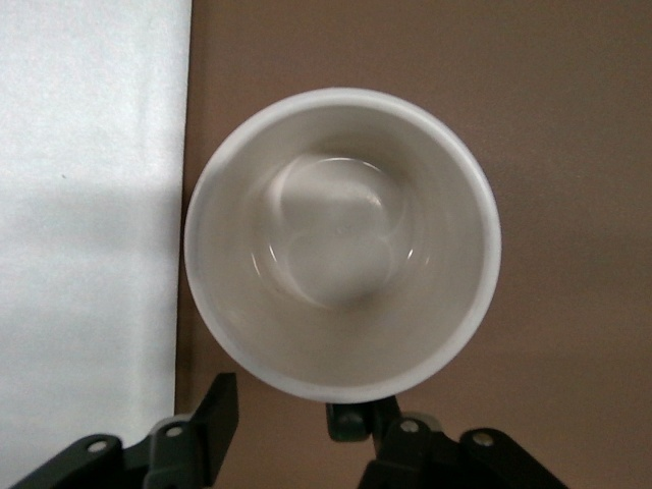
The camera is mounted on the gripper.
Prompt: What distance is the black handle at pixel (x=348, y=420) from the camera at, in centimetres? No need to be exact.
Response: 15

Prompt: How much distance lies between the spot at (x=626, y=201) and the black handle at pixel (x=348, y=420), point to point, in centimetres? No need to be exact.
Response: 18

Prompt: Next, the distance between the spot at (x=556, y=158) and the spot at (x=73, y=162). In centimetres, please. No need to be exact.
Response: 25

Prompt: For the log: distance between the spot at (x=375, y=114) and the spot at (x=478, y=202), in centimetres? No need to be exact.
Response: 4

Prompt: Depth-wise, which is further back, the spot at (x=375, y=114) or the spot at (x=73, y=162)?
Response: spot at (x=73, y=162)

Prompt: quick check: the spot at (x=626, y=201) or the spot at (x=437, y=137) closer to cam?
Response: spot at (x=437, y=137)

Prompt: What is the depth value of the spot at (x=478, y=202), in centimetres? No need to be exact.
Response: 12

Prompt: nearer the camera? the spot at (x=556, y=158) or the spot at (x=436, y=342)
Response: spot at (x=436, y=342)

